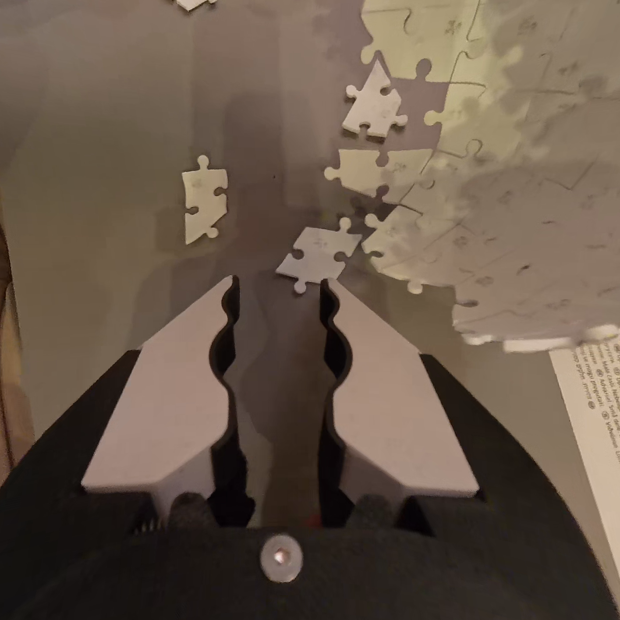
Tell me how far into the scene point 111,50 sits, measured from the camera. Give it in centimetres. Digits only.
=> 20.4
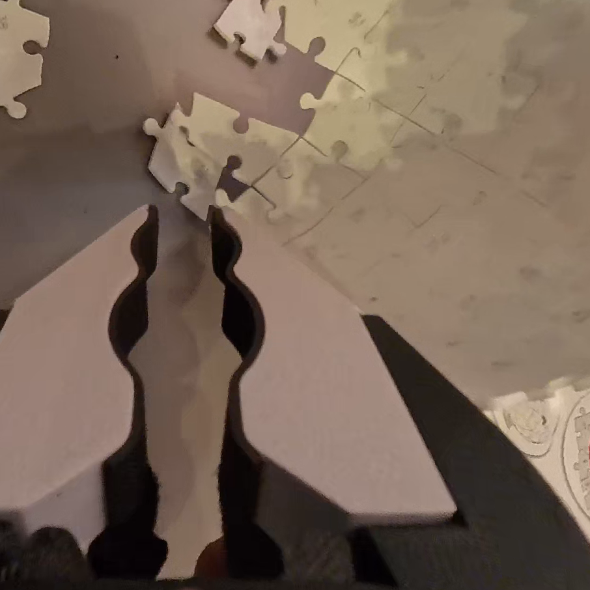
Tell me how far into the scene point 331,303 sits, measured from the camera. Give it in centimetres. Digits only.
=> 10.2
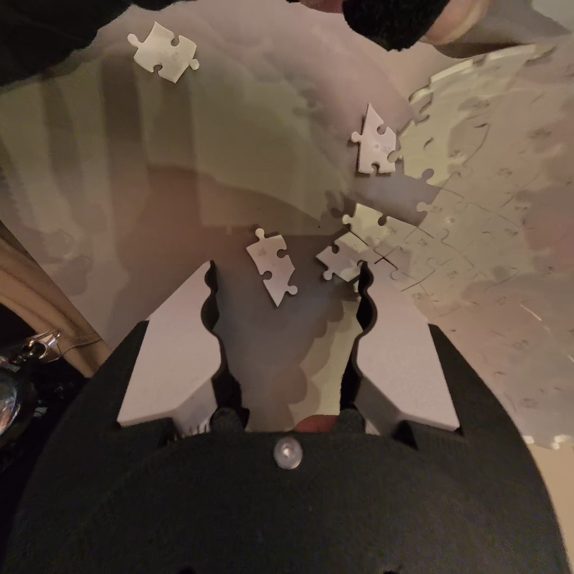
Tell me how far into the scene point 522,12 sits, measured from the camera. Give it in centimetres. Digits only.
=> 5.5
